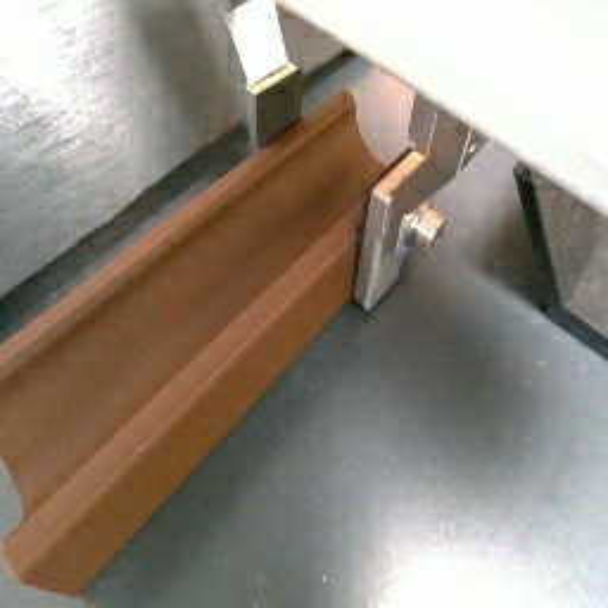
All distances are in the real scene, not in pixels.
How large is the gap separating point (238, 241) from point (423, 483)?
3.42 inches

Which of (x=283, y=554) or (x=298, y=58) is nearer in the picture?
(x=283, y=554)

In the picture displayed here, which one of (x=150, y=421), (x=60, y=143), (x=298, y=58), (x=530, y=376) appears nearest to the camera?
(x=150, y=421)

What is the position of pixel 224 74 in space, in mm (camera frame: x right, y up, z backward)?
(-35, 85, -180)

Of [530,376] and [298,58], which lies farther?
[298,58]

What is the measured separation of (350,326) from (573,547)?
0.079 meters

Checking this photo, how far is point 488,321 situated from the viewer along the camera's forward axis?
0.440 ft

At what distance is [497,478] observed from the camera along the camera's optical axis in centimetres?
10.8

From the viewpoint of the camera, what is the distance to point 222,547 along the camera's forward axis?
0.333ft

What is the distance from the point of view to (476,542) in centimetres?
10.0

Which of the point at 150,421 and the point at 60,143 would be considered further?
the point at 60,143

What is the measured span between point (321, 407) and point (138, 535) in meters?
0.060

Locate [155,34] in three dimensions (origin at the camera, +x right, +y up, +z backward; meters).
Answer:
(-0.064, 0.092, -0.166)

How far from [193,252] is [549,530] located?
12.6 cm

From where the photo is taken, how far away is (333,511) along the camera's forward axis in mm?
105

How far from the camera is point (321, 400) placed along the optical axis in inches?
4.80

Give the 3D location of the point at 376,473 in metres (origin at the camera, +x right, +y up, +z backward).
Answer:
(0.024, -0.037, -0.110)

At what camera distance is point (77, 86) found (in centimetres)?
15.0

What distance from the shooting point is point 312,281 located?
118mm

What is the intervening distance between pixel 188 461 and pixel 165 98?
123mm

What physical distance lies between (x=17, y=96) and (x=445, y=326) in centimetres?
17.3

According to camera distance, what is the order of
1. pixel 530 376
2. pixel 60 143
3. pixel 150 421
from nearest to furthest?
pixel 150 421, pixel 530 376, pixel 60 143

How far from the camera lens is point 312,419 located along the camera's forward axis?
11.9 cm
